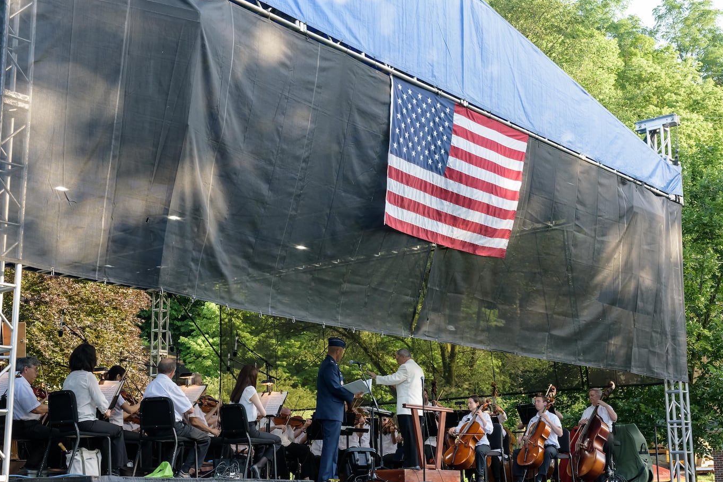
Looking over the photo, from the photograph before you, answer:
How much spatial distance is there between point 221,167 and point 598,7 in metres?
29.2

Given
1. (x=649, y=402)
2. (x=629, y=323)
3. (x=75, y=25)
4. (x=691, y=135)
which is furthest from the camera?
(x=691, y=135)

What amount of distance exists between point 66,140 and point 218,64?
2.11 m

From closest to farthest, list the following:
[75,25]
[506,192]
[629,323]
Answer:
1. [75,25]
2. [506,192]
3. [629,323]

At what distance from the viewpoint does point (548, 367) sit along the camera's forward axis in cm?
1795

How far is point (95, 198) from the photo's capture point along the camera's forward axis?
7778mm

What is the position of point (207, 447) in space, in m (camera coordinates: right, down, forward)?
(-1.74, 2.35, 9.40)

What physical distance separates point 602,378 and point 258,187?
37.0 ft

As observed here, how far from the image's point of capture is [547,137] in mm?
14028

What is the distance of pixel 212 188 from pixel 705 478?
35157 millimetres

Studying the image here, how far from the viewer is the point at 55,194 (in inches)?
293

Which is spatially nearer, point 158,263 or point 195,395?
point 158,263

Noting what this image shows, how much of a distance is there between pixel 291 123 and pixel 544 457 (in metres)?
6.65

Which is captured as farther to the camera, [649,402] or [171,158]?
[649,402]

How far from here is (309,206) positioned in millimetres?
10095

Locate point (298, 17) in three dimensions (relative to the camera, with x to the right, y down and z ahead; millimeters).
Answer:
(-760, -2683, 9935)

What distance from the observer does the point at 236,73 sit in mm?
9269

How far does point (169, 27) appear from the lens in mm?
8505

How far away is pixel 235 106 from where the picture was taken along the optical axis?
922 cm

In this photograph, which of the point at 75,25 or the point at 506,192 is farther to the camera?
the point at 506,192

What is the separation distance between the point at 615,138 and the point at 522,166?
11.9 ft

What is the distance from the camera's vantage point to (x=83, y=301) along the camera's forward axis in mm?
21929

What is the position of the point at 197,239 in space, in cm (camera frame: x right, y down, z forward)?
(-172, -2, 867)
